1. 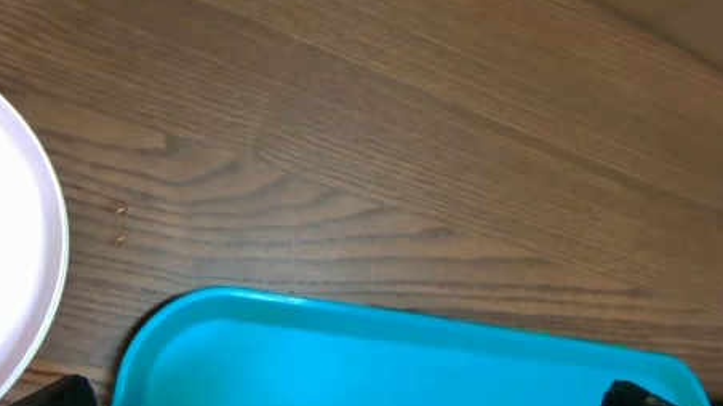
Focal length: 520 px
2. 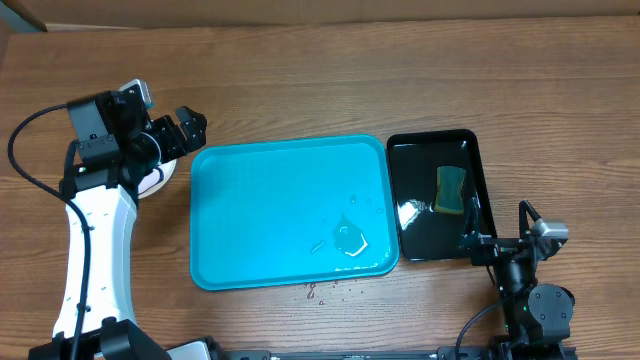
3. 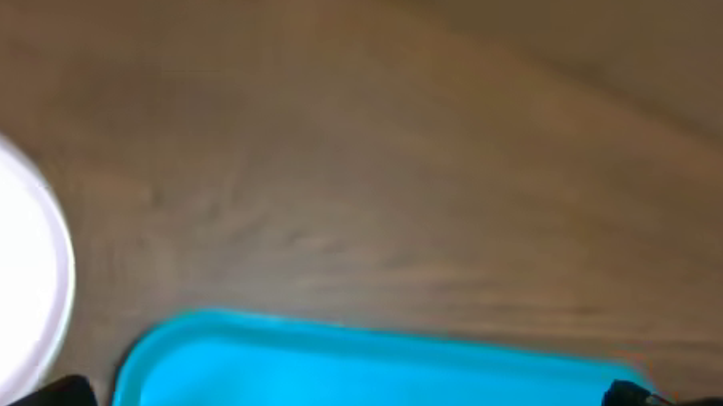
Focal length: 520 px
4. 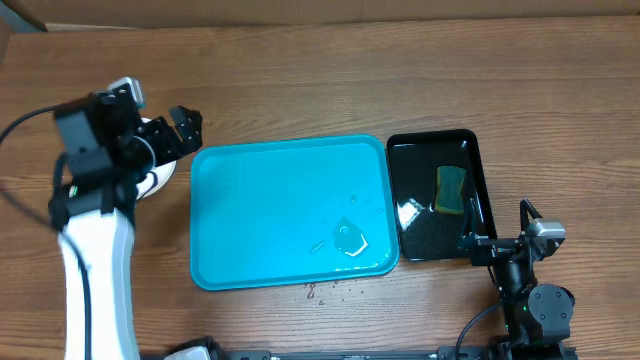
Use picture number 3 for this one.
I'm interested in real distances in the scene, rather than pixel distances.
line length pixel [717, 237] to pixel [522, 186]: 265 mm.
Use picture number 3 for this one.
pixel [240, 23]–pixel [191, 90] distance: 77 mm.
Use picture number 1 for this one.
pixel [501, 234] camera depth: 361 mm.
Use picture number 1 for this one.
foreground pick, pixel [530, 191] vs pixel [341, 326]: Pixel [341, 326].
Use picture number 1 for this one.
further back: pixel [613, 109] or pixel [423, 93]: Pixel [613, 109].
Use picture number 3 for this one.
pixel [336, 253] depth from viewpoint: 369 mm.
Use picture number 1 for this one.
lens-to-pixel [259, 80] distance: 310 mm.
